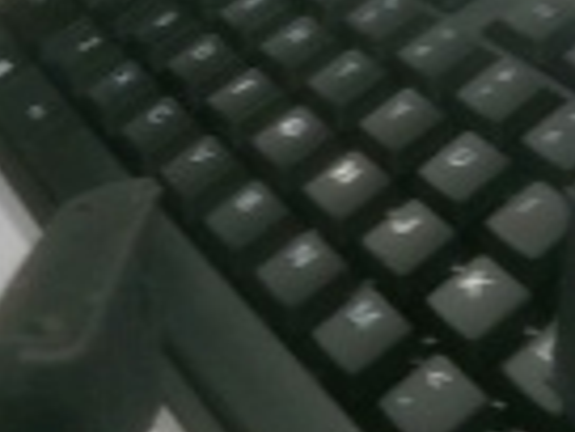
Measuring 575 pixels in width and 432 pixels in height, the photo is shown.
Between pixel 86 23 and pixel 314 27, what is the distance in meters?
0.066

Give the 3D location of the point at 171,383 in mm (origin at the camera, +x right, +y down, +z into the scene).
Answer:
(-22, 32, 176)

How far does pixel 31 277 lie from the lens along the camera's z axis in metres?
0.083

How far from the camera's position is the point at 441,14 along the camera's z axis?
0.701 feet

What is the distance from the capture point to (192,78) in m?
0.218

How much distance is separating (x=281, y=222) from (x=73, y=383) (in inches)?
4.52

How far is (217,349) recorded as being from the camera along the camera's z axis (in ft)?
0.566

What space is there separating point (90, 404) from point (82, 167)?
0.143 m

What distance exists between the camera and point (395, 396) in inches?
6.14

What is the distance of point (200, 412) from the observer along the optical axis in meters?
0.169

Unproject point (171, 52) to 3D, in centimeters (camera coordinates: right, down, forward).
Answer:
(-2.9, -4.1, 22.8)

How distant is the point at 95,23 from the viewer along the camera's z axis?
0.245 m

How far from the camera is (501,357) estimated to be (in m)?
0.158

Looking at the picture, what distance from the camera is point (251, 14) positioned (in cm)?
22.6

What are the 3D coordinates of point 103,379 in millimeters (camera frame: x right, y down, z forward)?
(-15, 14, 77)
